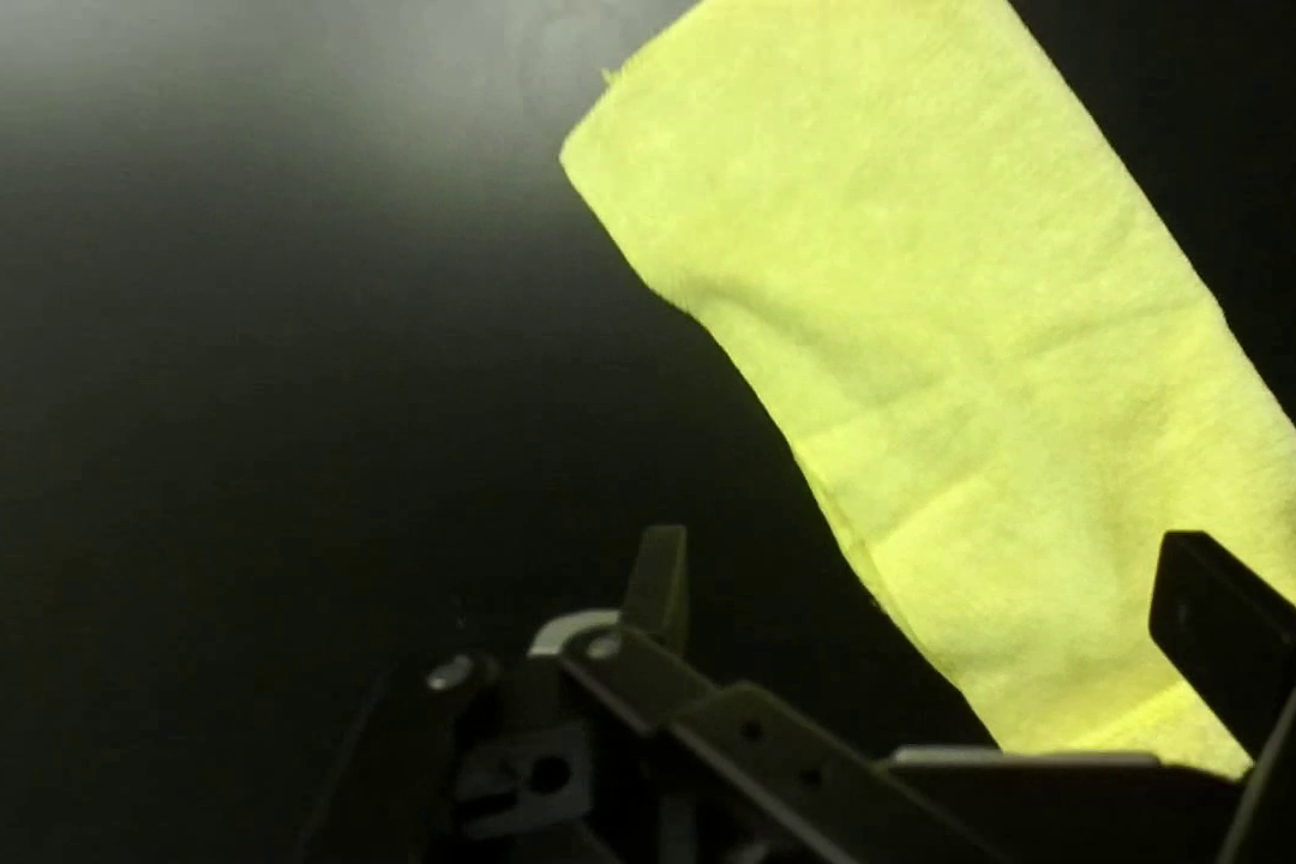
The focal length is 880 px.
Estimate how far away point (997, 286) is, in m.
0.32
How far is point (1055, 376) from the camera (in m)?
0.31
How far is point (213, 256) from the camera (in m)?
0.41
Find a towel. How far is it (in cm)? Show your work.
Pixel: (846, 172)
Opposite edges: (829, 523), (1182, 254)
Size in the image = √((1182 - 829)² + (523 - 254)²) = 444 px
Real size ≈ 15.8 cm
Distance from the camera = focal length × real size / size in the image = 880 × 15.8 / 444 = 31.3 cm
